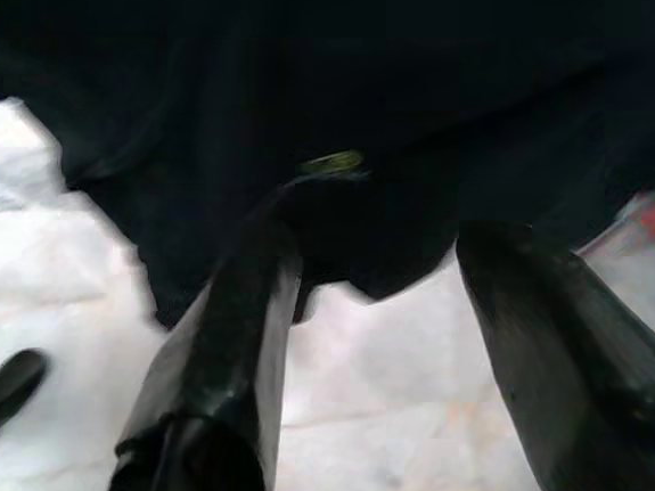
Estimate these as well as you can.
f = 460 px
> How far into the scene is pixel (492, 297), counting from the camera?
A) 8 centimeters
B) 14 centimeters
A
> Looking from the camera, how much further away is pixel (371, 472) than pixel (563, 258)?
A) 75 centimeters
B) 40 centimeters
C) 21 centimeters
A
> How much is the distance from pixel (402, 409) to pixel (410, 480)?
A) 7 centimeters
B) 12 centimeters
B
